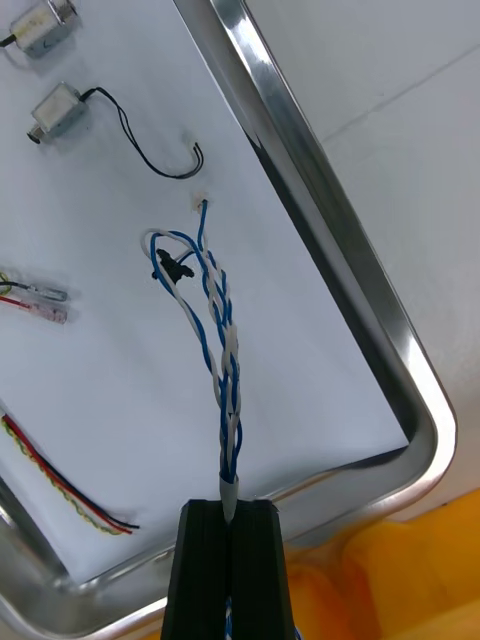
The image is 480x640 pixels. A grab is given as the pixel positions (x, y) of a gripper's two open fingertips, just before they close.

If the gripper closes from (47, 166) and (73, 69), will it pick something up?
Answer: Yes

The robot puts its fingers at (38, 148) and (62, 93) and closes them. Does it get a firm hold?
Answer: No

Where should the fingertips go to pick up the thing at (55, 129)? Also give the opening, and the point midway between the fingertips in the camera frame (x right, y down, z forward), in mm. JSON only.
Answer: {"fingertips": [[30, 84], [81, 150]], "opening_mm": 34, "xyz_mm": [-78, -90, 174]}

